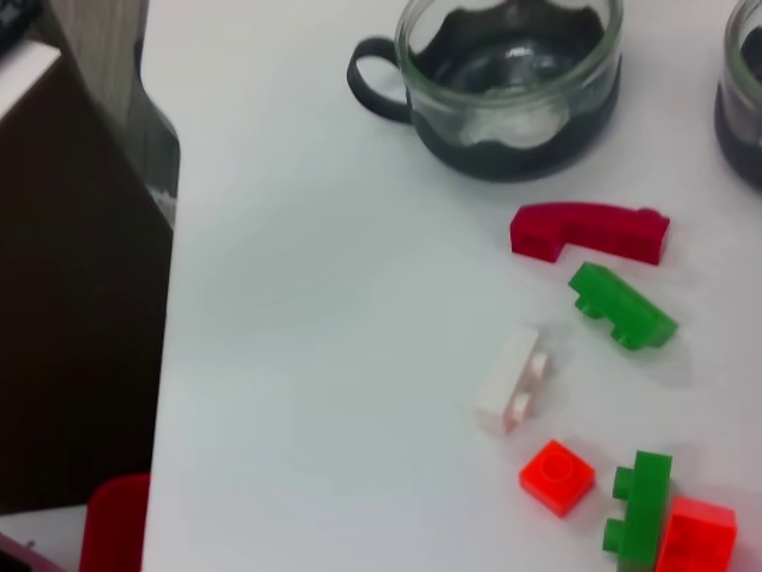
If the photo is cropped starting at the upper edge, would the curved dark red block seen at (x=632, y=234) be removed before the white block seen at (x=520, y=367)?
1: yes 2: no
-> 1
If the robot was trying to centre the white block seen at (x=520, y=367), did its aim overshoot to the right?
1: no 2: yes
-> 1
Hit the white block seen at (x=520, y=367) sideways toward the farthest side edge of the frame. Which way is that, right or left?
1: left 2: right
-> 1
